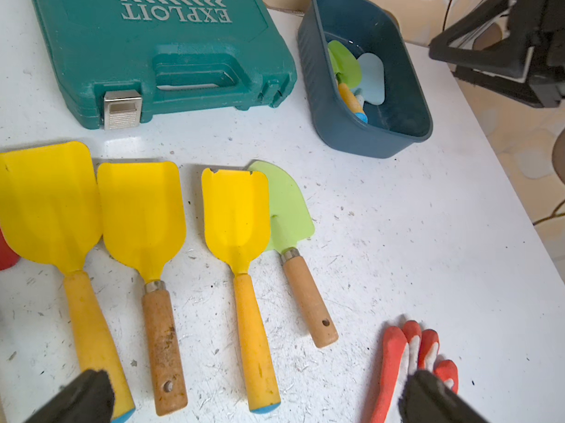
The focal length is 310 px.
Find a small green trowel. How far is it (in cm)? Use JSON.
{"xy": [291, 217], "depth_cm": 33.7}
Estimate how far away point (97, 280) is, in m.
0.248
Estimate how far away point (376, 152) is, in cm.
41.7
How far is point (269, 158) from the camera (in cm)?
36.7
